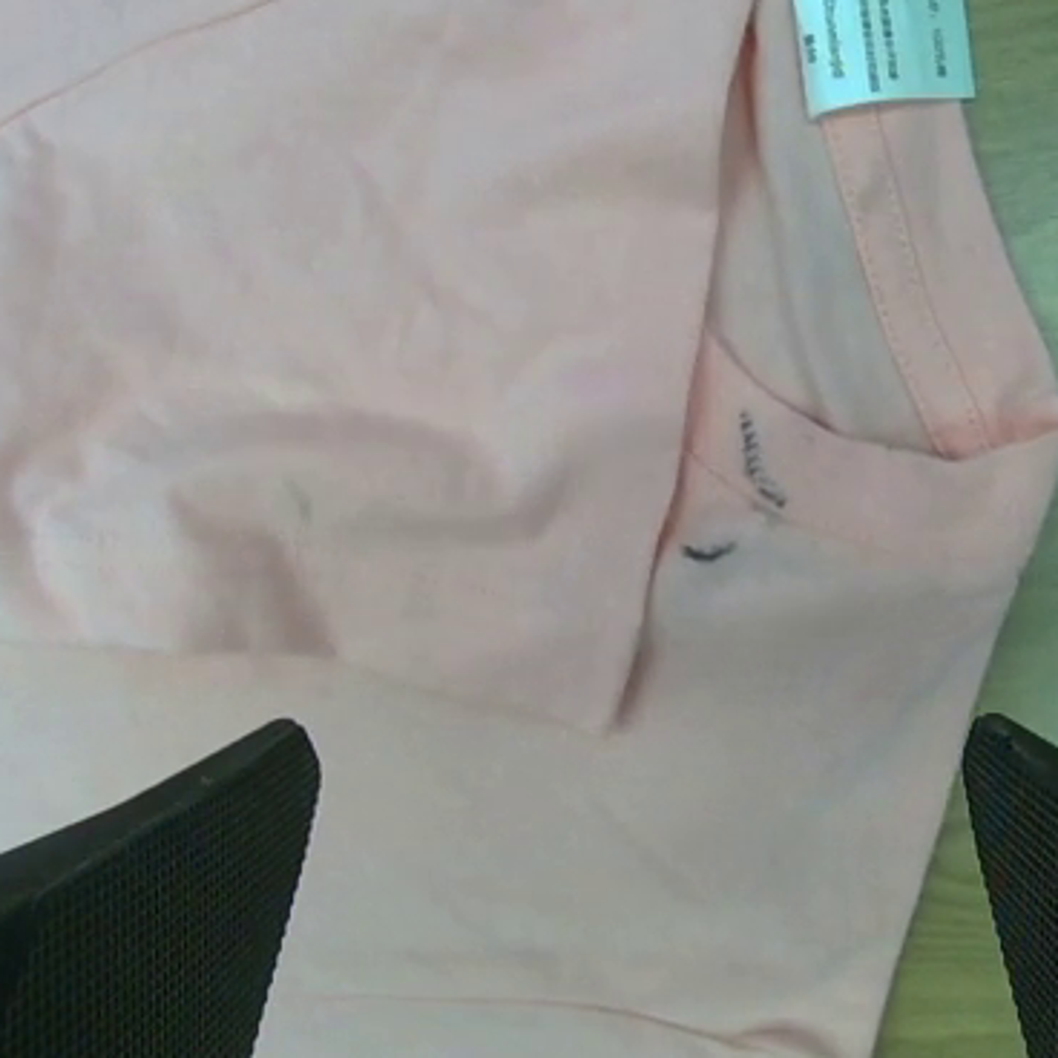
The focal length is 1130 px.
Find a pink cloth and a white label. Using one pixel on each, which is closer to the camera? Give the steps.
Pink cloth: at (424, 320), depth ≈ 24.7 cm
White label: at (884, 30), depth ≈ 21.5 cm
Depths: 21.5 < 24.7
Answer: white label
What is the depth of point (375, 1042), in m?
0.280
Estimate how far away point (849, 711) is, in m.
0.244
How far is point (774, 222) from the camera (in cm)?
23.0
